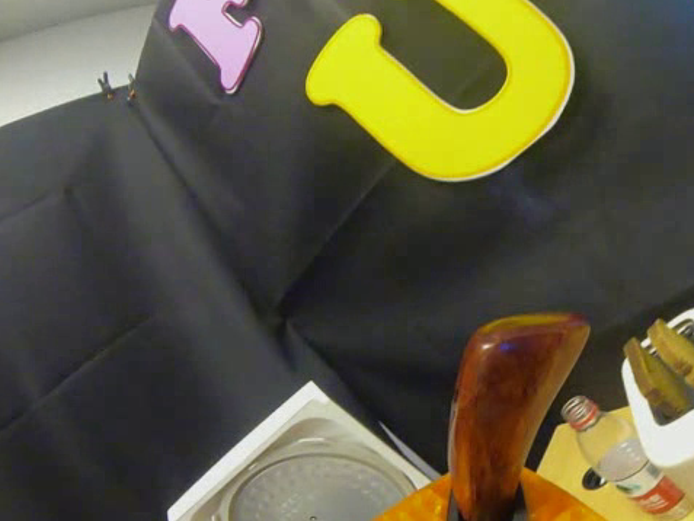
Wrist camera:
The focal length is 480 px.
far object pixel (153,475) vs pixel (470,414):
pixel (153,475)
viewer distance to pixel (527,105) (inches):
18.9
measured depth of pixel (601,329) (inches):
21.7
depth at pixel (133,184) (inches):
43.5
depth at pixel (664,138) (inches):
15.8
